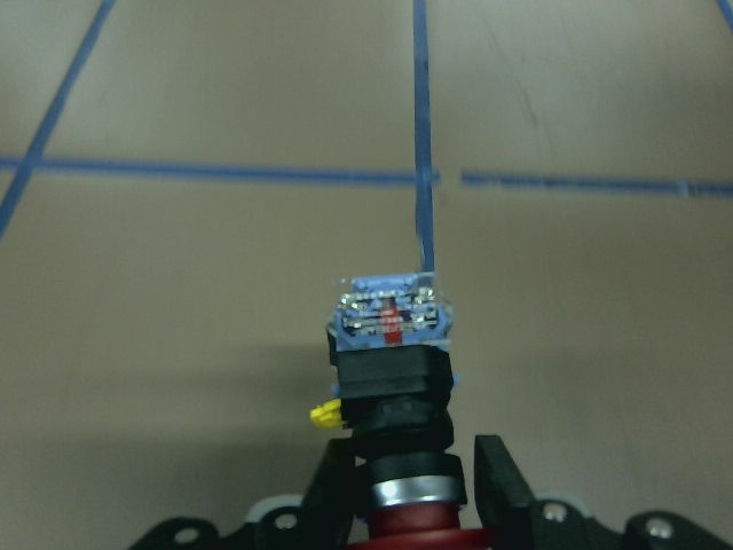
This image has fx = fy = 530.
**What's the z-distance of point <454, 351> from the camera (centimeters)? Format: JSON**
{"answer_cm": 28.4}

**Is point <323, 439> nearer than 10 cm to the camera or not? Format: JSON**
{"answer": false}

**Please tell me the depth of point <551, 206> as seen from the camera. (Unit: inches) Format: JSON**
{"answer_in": 13.4}

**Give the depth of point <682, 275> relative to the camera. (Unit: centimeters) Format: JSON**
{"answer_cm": 31.6}

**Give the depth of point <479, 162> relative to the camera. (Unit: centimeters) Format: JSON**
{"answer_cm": 35.8}

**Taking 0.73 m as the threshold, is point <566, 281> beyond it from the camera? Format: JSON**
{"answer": false}

